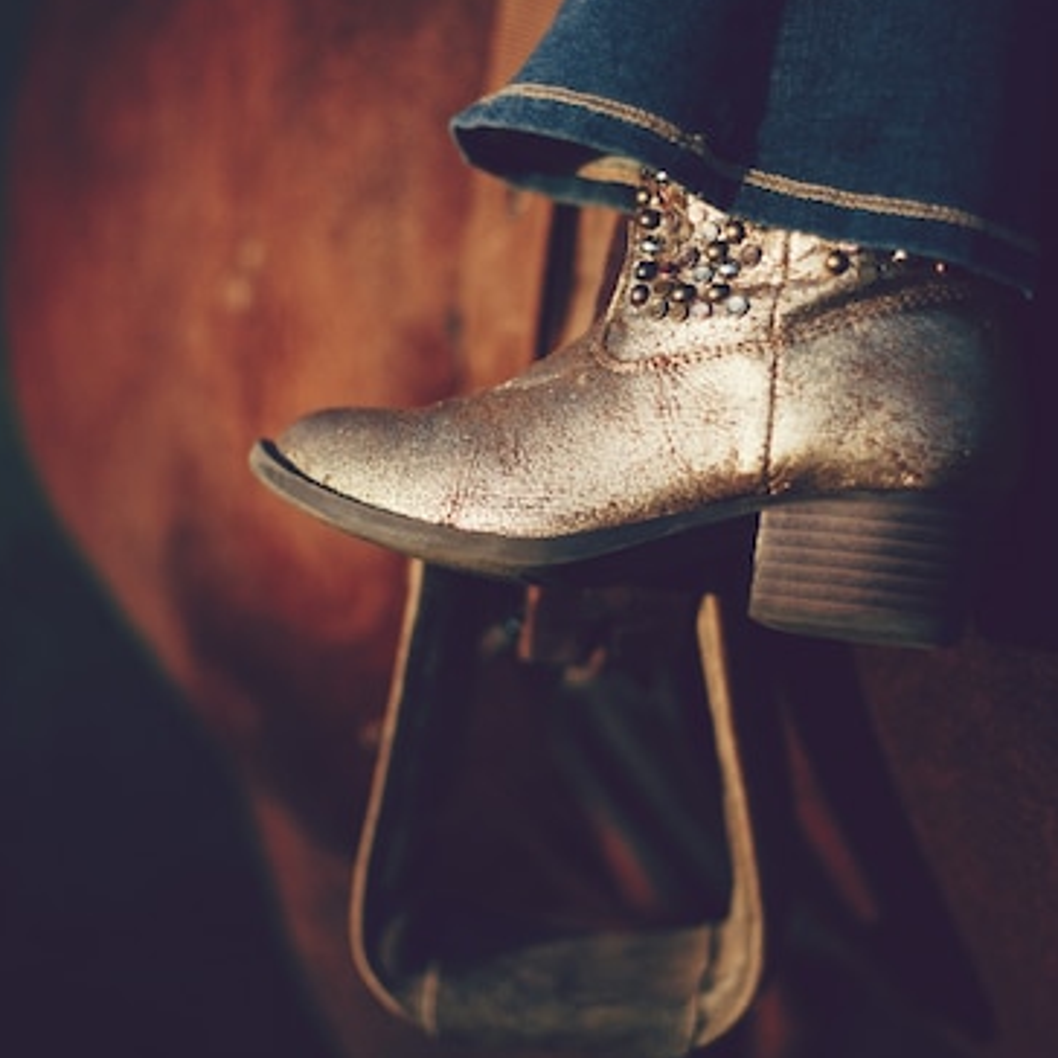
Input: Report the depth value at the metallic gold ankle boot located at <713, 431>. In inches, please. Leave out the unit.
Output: 23.4
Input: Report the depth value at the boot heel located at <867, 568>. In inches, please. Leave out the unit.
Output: 23.3
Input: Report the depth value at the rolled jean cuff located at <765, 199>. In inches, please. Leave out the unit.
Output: 23.2
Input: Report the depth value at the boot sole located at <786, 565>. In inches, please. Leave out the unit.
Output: 23.9
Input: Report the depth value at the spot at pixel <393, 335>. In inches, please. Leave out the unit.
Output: 32.1
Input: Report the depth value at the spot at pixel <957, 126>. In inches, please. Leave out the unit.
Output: 22.5
